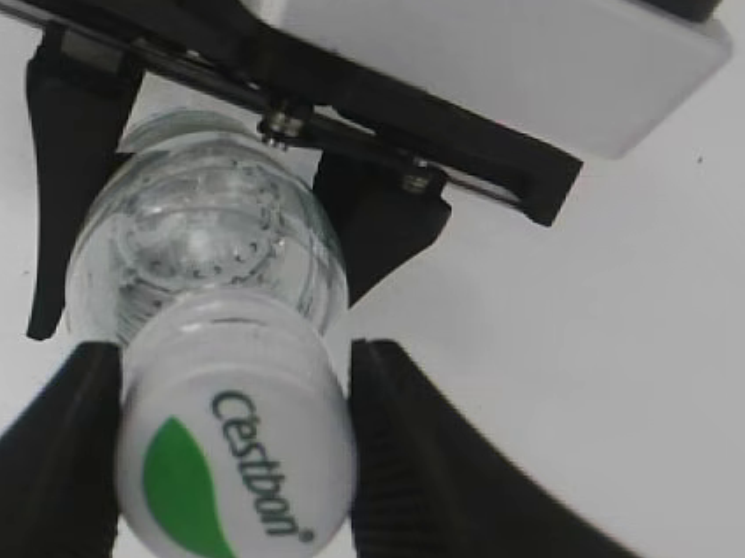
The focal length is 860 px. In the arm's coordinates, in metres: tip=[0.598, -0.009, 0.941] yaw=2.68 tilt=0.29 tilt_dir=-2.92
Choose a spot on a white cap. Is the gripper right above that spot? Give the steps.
White cap: pixel (234, 460)
Going straight down, the gripper lands at: (238, 408)
Error right in the image ≈ -0.005 m
Error up in the image ≈ 0.001 m
Image right, in the arm's axes = (cos(yaw), sin(yaw)) = (cos(2.68), sin(2.68)) = (-0.895, 0.445)
Image up, in the arm's axes = (-sin(yaw), cos(yaw)) = (-0.445, -0.895)
Move = error right × image right + error up × image up = -0.005 × (-0.895, 0.445) + 0.001 × (-0.445, -0.895) = (0.004, -0.003) m
New position = tip + move = (0.598, -0.009) + (0.004, -0.003) = (0.602, -0.012) m
Length of the move = √(0.004² + (-0.003)²) = 0.005 m
Lined up (within 0.02 m)? 0.005 < 0.02, so yes
